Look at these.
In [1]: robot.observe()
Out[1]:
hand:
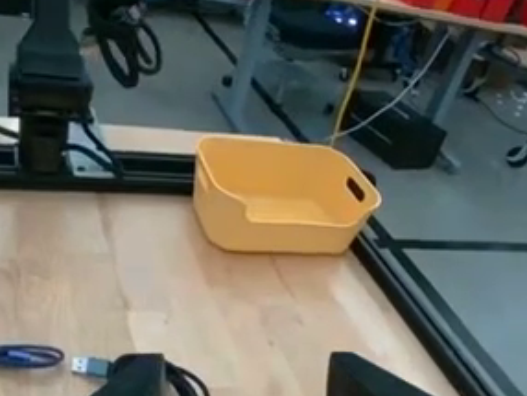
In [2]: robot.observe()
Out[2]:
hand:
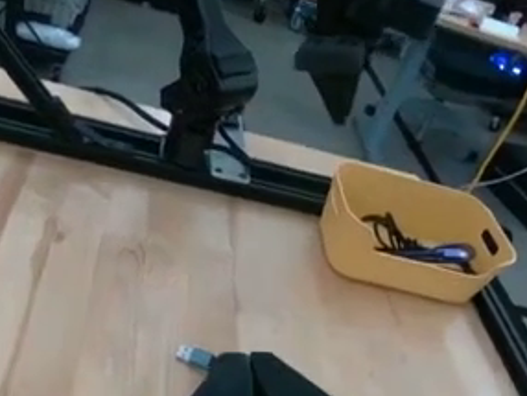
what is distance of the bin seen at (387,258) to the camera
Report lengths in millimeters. 636mm
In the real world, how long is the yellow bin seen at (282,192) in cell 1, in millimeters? 214mm
